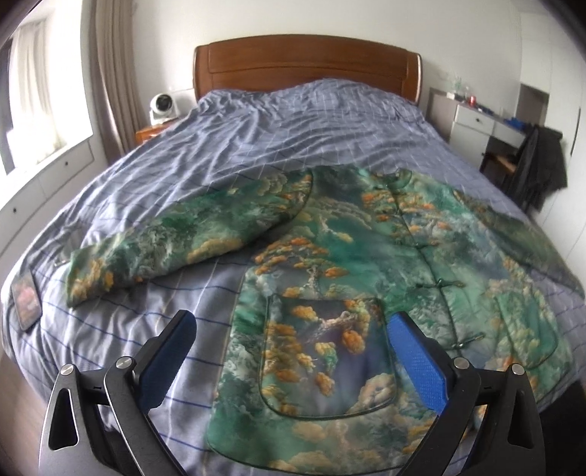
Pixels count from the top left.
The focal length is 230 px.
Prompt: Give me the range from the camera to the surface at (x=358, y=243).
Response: 352 mm

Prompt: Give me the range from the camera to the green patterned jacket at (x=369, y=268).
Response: 309 mm

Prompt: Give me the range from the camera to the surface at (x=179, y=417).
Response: 171 mm

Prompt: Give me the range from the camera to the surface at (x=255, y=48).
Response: 1339 mm

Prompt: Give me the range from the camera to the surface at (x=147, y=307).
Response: 274 mm

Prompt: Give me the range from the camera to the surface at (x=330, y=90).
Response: 1266 mm

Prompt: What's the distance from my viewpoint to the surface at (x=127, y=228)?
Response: 404 mm

